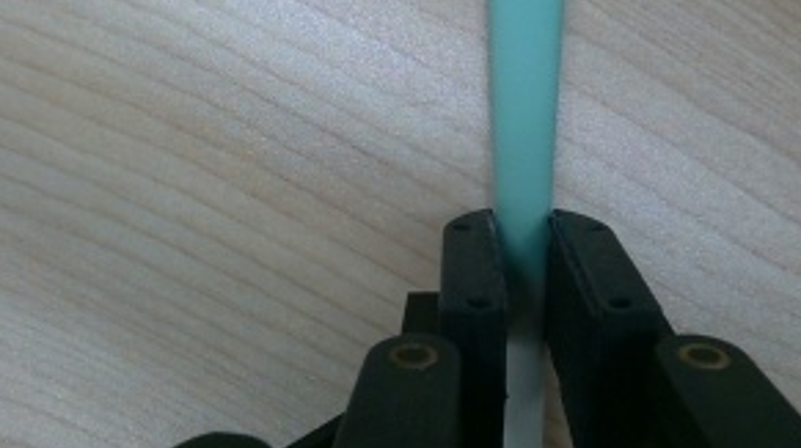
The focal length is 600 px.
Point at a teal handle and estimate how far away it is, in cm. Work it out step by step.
Position in the image: (529, 160)
Edges: (491, 90), (557, 90)
Apparent size = 557 − 491 = 66 px
Real size ≈ 1.0 cm
Distance from the camera = focal length × real size / apparent size = 600 × 1.0 / 66 = 9.1 cm
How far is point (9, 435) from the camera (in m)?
0.112
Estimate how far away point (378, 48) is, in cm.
10.9
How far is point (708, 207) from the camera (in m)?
0.112
